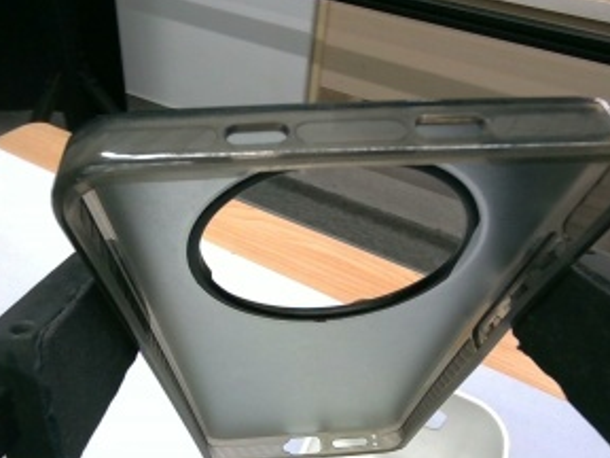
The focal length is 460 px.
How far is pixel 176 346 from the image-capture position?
0.289ft

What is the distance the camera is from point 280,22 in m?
1.403

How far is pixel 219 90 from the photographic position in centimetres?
163.1

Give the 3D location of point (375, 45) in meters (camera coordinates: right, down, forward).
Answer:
(0.207, -0.538, 1.357)

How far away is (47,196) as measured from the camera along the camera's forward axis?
0.499 m

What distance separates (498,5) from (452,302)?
119.0cm

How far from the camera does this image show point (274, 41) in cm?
144.4

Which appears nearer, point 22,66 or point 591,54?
point 591,54

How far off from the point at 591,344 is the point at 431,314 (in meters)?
0.025

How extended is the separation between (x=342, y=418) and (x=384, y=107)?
0.113 m

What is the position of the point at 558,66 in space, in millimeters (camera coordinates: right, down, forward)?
(645, -414, 1193)

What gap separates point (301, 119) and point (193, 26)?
5.399ft

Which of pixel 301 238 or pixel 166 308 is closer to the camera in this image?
pixel 166 308

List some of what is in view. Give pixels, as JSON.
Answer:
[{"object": "smoky translucent phone case", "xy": [337, 293]}]

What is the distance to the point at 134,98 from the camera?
1812 millimetres

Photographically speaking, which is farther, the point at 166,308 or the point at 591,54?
the point at 591,54

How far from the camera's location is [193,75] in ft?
5.343

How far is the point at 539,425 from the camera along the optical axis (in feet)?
1.184
